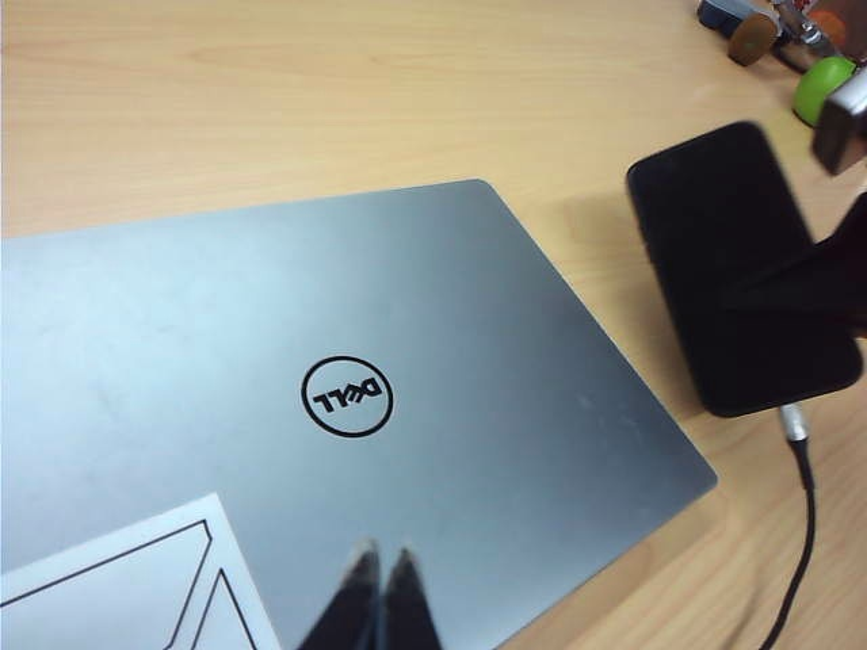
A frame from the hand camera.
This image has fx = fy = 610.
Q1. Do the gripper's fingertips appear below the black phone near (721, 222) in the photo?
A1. Yes.

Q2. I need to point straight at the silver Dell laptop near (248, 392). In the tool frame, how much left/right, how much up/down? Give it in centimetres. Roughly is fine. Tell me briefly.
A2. It's 7 centimetres to the left and 6 centimetres down.

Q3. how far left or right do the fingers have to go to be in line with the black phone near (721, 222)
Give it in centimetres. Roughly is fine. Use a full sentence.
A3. The TCP must translate sideways to align with the black phone near (721, 222), by 17 centimetres to the right.

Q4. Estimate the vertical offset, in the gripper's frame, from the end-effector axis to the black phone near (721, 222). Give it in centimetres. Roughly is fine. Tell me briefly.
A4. It's 4 centimetres down.

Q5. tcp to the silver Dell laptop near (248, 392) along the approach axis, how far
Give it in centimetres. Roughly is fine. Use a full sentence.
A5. The axial distance from the jaws to the silver Dell laptop near (248, 392) is 14 centimetres.

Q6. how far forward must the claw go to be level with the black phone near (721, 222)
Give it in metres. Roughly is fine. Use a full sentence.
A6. The remaining forward travel before the fingers are even with the black phone near (721, 222) is 0.28 metres.

